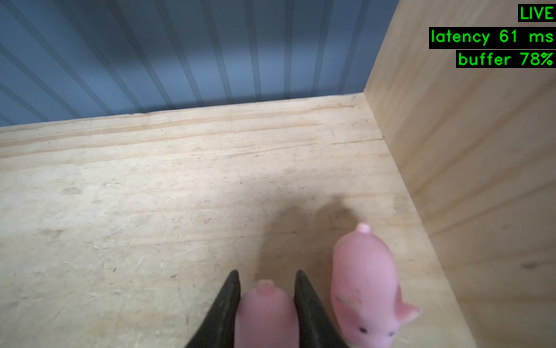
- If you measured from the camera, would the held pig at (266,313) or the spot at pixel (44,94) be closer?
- It looks like the held pig at (266,313) is nearer.
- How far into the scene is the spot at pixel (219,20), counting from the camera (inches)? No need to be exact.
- 11in.
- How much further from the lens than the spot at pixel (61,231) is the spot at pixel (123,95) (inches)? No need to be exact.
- Around 8in, I think.
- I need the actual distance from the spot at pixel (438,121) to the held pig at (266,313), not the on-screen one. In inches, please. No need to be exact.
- Just about 5in.
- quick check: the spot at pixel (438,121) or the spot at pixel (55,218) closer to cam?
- That's the spot at pixel (438,121).
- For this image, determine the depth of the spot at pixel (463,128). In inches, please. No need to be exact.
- Roughly 4in.
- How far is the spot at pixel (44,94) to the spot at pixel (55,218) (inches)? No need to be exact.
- That's roughly 12in.
